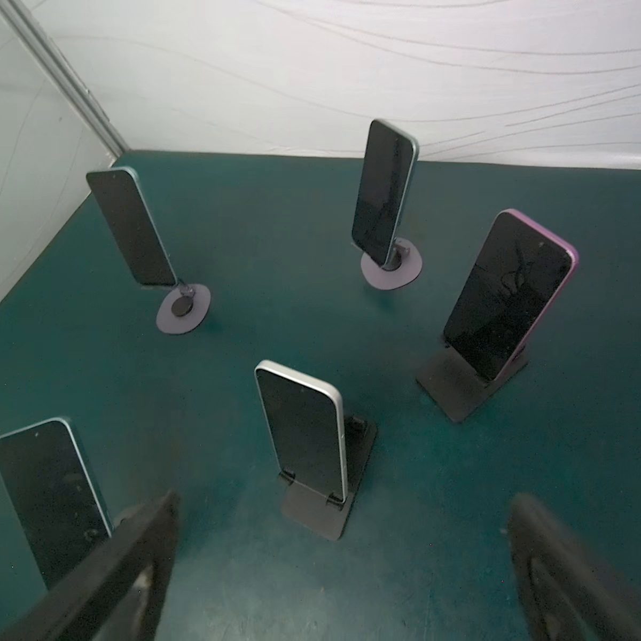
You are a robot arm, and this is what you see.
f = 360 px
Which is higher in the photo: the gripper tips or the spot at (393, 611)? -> the gripper tips
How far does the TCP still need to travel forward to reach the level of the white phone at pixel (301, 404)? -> 0.146m
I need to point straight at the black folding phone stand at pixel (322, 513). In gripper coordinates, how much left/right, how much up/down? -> left by 0.017m and down by 0.246m
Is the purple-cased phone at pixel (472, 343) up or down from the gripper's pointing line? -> down
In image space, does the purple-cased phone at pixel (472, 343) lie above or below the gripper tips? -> above
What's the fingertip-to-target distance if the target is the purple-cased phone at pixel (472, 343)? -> 0.292m
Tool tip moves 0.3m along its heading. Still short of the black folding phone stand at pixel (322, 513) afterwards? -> no
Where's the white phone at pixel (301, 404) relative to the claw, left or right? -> left
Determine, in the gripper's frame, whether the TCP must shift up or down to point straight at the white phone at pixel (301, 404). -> down
